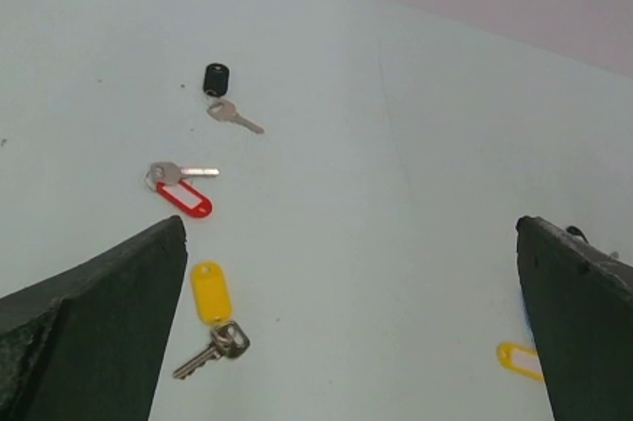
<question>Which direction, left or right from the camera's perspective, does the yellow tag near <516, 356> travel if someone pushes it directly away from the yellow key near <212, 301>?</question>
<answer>right</answer>
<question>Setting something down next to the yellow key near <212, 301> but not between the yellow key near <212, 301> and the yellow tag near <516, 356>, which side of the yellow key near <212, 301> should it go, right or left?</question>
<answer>left</answer>
